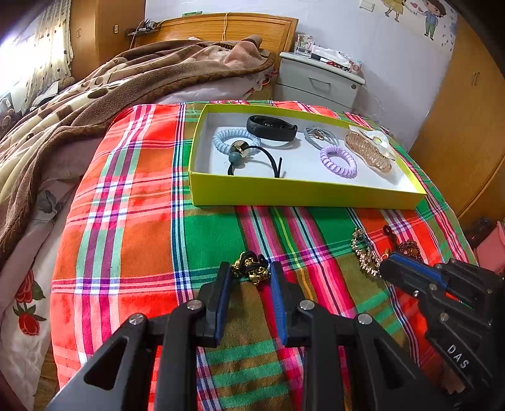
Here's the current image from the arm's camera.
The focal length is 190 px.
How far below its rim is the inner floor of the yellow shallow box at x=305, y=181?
0.031 m.
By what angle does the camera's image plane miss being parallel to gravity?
49°.
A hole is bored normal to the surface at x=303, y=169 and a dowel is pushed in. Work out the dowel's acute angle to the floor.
90°.
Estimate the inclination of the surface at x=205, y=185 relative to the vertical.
0°.
